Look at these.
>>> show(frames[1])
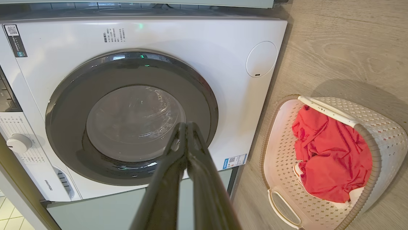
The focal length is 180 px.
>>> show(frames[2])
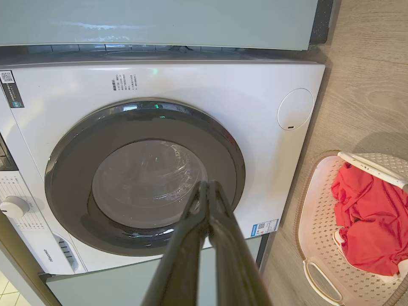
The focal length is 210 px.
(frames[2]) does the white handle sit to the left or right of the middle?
Right.
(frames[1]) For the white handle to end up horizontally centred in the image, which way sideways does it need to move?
Left.
